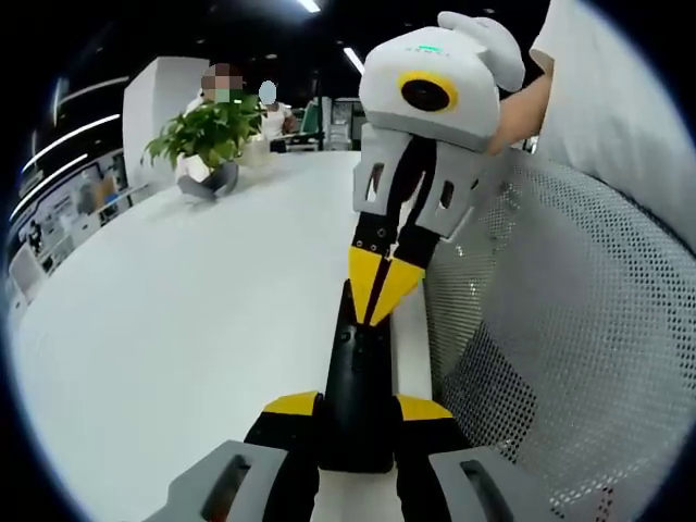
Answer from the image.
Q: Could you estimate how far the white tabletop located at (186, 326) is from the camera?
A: Approximately 6.3 inches.
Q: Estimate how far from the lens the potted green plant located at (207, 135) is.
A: Approximately 16.0 inches.
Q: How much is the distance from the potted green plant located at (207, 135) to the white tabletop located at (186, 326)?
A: Approximately 21.2 inches.
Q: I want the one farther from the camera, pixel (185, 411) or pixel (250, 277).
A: Pixel (250, 277).
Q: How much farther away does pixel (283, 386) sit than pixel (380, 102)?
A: Approximately 1.2 inches.
